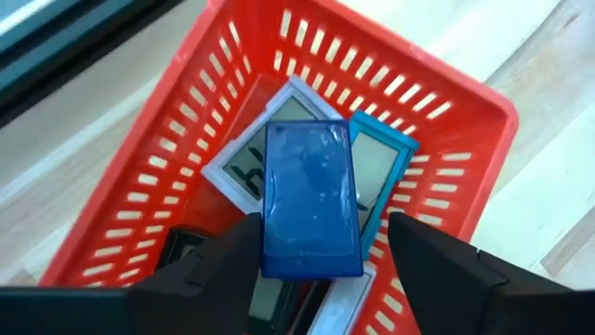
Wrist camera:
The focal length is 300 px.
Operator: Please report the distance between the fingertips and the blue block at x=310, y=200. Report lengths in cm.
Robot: 1.3
